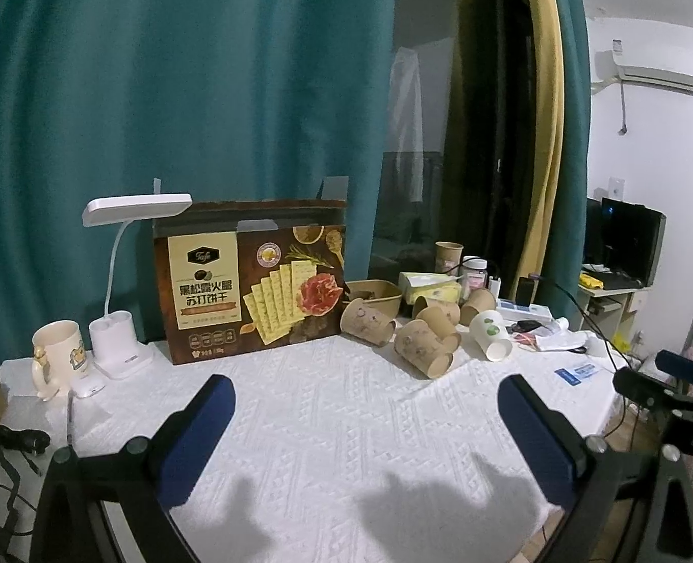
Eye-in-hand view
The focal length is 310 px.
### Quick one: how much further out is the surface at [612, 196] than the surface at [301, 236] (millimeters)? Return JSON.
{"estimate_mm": 921}

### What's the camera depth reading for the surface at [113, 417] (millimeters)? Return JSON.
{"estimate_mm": 318}

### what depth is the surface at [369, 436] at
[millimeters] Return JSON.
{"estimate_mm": 363}

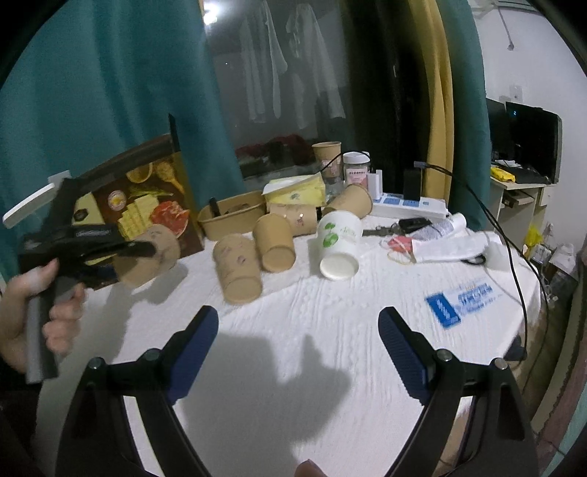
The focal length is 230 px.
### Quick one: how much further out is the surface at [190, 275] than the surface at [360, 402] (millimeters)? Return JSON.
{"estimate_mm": 227}

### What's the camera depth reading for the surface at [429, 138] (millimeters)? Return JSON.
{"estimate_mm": 673}

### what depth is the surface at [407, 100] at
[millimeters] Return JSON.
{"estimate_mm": 750}

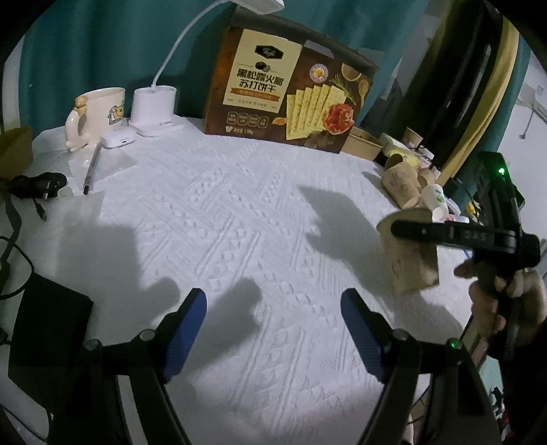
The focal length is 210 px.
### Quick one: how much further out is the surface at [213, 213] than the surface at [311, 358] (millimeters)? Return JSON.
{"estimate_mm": 84}

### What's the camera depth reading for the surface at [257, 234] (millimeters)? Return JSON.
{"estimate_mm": 230}

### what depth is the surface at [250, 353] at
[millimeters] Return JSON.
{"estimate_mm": 138}

